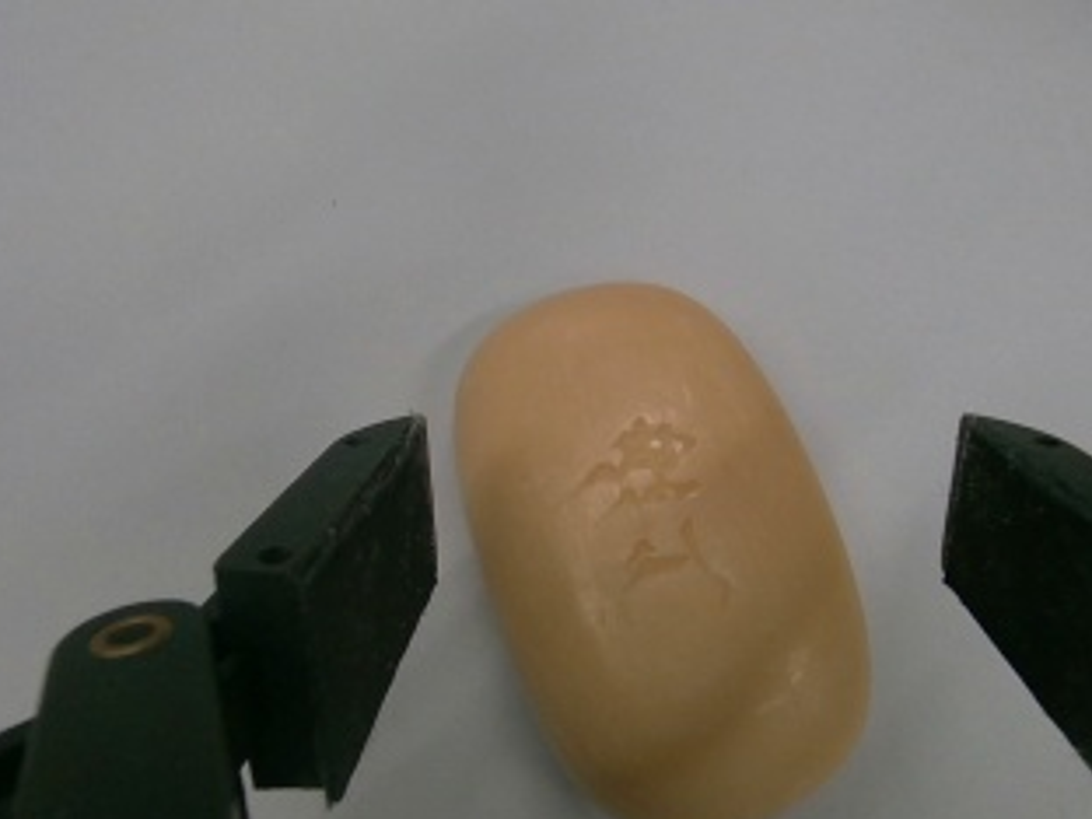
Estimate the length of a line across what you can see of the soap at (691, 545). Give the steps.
Real size ~ 5.6 cm
Edges: (501, 617), (823, 496)
Apparent size = sqrt((823 - 501)**2 + (617 - 496)**2) = 344 px
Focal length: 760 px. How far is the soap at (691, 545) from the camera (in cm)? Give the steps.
Depth = focal length * real size / apparent size = 760 * 5.6 / 344 = 12.4 cm
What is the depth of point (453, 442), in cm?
14.5
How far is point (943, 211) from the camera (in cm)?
17.0
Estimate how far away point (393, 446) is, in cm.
8.7
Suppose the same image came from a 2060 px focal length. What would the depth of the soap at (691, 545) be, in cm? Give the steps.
Depth = focal length * real size / apparent size = 2060 * 5.6 / 344 = 33.5 cm
